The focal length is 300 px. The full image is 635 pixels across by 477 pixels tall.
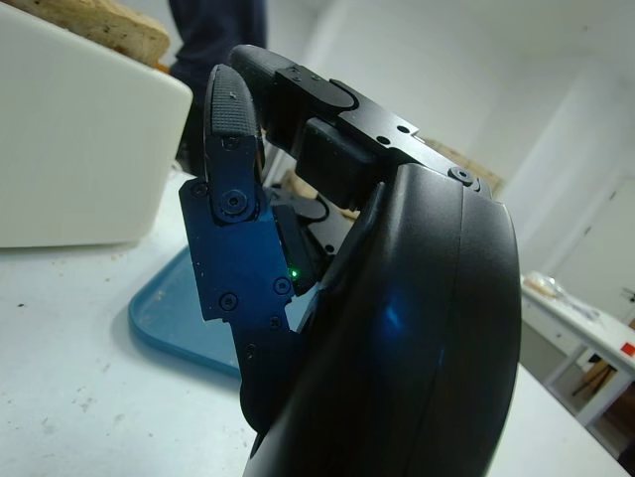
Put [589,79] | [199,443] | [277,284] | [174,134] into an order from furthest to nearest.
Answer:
[589,79] > [174,134] > [199,443] > [277,284]

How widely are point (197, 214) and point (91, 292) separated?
21.3 centimetres

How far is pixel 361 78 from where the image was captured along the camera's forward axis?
3151 millimetres

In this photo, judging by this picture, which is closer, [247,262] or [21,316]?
[247,262]

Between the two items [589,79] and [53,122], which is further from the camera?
[589,79]

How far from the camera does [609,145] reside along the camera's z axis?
3.15m

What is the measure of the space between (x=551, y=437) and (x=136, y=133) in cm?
54.9

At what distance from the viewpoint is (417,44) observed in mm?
3027

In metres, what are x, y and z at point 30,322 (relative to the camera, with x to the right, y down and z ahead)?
(-0.176, 0.055, 0.185)

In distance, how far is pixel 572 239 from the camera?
367.5 centimetres

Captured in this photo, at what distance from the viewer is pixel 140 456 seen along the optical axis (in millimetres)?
153

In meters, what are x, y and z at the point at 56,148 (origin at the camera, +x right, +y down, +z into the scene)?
(-0.179, -0.061, 0.209)

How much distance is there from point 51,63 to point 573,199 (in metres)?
4.61

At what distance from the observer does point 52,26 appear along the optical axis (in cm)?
17.5

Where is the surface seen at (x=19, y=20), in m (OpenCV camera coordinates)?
(-0.164, -0.121, 0.160)

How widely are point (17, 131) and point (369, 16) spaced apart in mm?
3486

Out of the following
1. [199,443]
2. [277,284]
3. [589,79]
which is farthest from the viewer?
[589,79]

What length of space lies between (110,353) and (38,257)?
0.11m

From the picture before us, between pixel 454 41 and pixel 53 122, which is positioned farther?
pixel 454 41

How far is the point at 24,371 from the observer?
15.9 cm

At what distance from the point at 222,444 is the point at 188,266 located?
0.18 m

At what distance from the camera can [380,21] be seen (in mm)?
2915

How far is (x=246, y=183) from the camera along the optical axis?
77 millimetres
